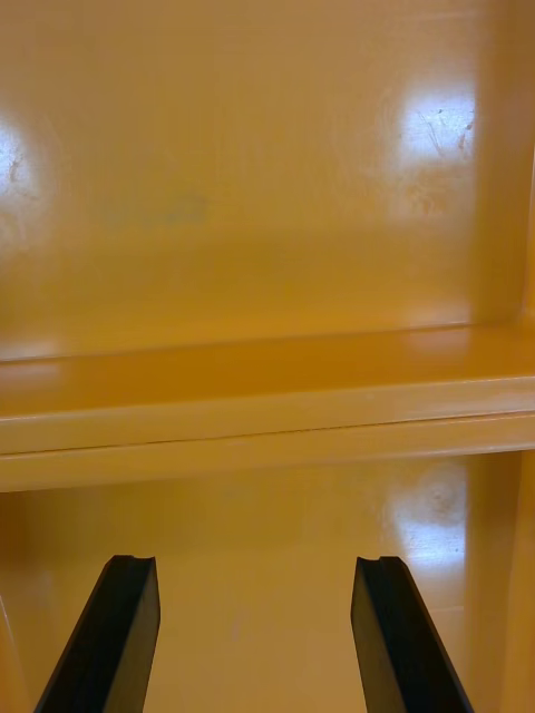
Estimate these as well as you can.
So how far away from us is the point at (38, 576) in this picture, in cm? 25.0cm
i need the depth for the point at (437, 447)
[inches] 6.5in
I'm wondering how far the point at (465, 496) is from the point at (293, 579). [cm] 11.0cm
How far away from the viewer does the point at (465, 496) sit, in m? 0.246m
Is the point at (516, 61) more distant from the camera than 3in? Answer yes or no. yes
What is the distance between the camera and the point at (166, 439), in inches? 6.4in
